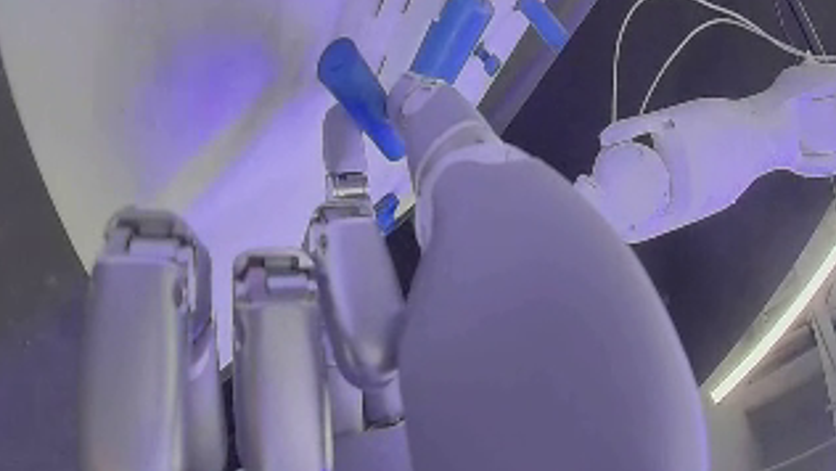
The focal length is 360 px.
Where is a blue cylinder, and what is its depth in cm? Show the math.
Position in the image: (464, 17)
Edge pixels: (432, 22), (474, 44)
Apparent span = √((474 - 432)² + (44 - 22)²) = 47 px
Actual span ≈ 2.1 cm
Depth = focal length · actual span / apparent span = 360 · 2.1 / 47 = 16.1 cm
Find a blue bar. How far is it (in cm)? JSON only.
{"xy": [548, 27], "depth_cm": 23.9}
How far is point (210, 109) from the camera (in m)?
0.107
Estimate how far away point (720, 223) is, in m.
0.742
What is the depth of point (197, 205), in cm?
13.4
